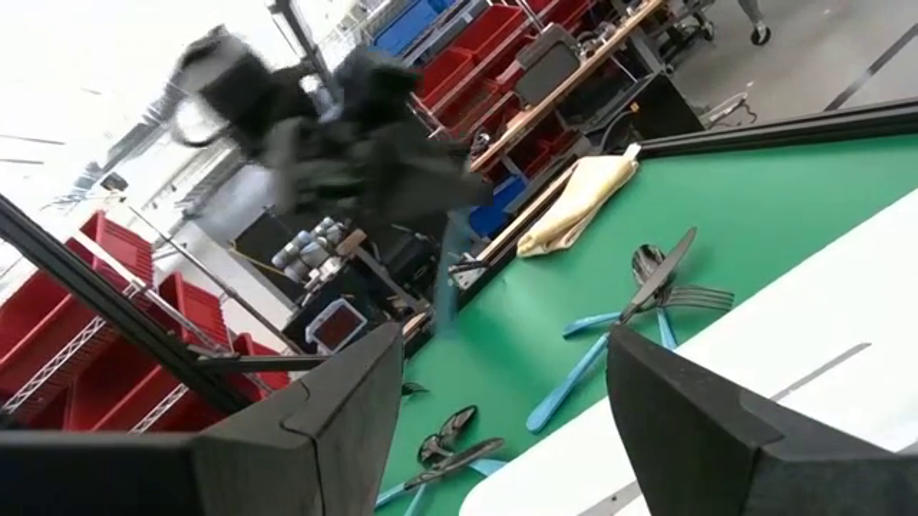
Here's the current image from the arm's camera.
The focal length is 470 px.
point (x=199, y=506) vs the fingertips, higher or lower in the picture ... lower
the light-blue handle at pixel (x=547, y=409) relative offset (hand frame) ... right: 6.2 cm, then down: 20.0 cm, then forward: 22.7 cm
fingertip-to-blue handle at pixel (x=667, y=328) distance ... 29.2 cm
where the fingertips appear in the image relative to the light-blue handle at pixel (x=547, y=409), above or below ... above
